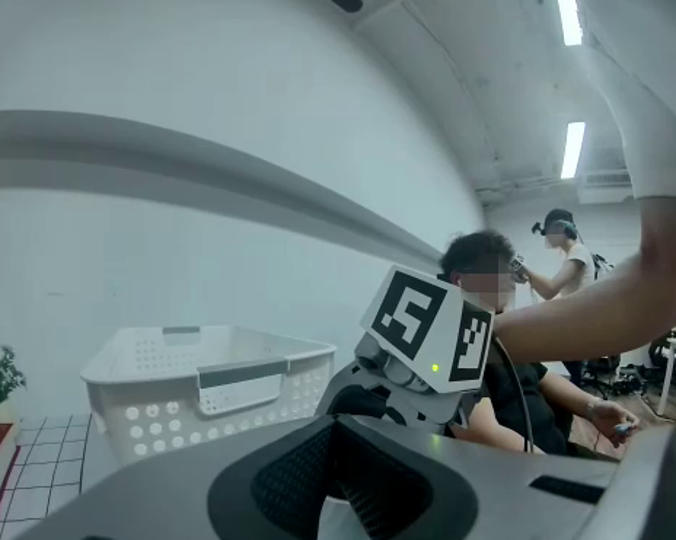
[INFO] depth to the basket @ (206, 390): 13.0 cm
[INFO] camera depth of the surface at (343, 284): 103.4 cm
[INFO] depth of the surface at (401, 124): 148.3 cm
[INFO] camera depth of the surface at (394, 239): 140.5 cm
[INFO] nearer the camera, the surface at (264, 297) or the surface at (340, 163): the surface at (264, 297)
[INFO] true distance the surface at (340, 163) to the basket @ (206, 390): 96.0 cm
